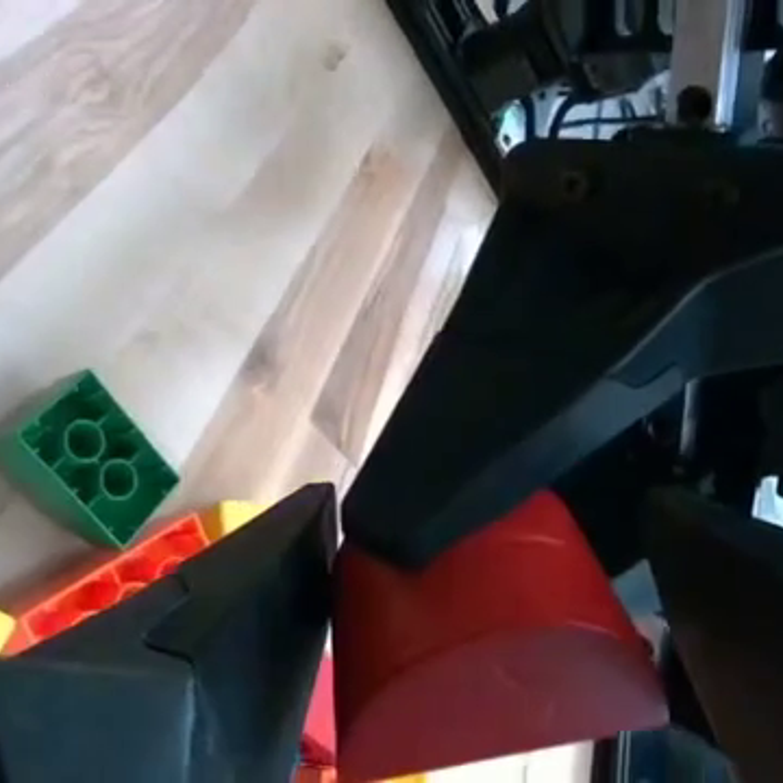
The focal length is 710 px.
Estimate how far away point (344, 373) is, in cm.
35.7
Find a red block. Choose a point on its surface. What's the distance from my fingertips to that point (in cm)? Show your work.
Where the fingertips would meet: pixel (506, 517), depth ≈ 10.9 cm
Red block: pixel (479, 631), depth ≈ 7.5 cm
Forward = object depth - fingertip depth = 7.5 - 10.9 = -3.4 cm
Right of the fingertips ≈ -0.6 cm
Down from the fingertips ≈ 0.6 cm
Straight-line distance = sqrt(forward^2 + right^2 + down^2) = sqrt((-3.4)^2 + (-0.6)^2 + 0.6^2) = 3.5 cm
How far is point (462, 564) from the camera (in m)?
0.08
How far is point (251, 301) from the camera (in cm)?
30.9
